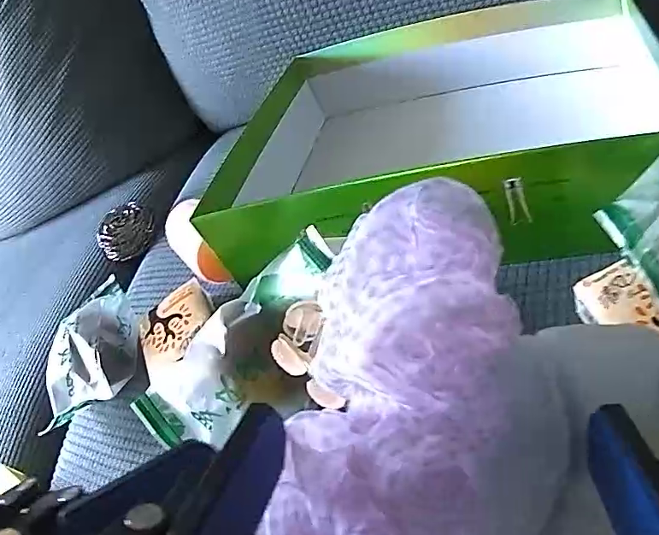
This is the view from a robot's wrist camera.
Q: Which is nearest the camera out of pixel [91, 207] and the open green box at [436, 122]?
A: the open green box at [436, 122]
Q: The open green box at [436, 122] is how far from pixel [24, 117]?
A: 18.7 in
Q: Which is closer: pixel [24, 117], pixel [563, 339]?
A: pixel [563, 339]
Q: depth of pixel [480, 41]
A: 14.4 in
